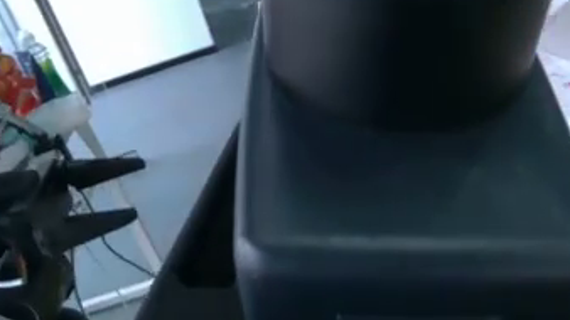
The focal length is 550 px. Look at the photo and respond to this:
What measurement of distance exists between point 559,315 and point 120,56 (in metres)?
3.529

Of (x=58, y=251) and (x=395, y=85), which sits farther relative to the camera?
(x=58, y=251)

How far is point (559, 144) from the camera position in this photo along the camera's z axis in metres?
0.063

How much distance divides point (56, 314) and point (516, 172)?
53.8cm

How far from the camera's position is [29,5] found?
305.0cm

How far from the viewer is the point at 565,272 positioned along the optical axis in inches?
2.11

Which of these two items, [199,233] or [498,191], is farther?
[199,233]

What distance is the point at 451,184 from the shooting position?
5.9 cm

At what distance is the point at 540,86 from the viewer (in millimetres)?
69

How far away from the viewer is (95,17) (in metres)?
3.224

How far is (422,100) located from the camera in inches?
2.43

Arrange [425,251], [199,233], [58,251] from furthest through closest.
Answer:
[58,251] → [199,233] → [425,251]

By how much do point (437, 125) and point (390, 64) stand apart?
0.40 inches

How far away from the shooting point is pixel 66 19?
3.176m

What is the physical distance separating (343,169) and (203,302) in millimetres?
29

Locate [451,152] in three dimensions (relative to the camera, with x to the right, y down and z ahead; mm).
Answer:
(19, -1, 62)

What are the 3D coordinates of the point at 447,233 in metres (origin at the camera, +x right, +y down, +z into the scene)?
(0.017, 0.007, 0.055)

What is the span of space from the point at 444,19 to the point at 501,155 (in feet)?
0.058

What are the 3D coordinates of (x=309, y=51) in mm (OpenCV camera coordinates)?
(3, -13, 63)

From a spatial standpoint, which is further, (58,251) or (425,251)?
(58,251)

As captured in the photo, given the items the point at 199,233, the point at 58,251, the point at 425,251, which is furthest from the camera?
the point at 58,251

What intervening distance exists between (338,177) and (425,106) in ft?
0.044

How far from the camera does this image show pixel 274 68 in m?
0.070
